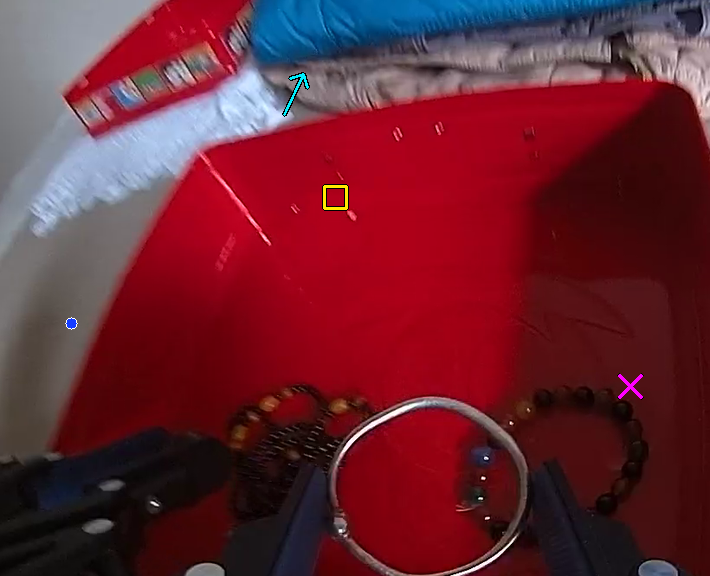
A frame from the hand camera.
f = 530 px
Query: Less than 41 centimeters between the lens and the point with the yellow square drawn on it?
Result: Yes.
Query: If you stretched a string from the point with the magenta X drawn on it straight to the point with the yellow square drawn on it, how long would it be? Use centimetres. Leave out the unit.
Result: 18.2
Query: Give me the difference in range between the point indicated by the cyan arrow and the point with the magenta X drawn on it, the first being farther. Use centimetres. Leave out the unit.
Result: 21.6
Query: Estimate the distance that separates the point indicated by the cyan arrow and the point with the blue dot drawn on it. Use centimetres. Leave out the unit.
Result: 25.8
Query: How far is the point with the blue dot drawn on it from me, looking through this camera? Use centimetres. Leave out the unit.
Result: 36.4
